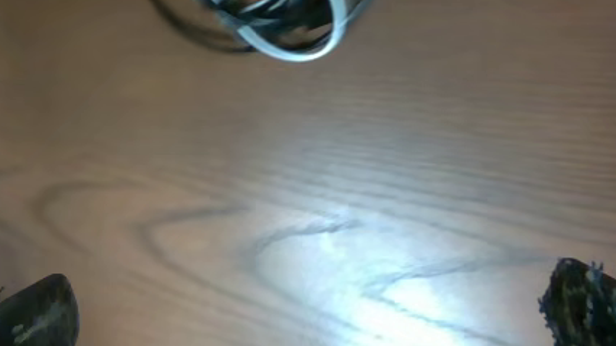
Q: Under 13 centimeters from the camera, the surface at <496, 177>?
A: no
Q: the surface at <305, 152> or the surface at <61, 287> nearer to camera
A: surface at <61, 287>
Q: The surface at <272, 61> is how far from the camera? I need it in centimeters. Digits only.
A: 31
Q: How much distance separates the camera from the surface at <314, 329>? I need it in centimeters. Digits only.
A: 35
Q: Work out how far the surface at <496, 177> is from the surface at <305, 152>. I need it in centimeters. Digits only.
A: 12
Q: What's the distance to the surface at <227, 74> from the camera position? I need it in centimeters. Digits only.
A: 33
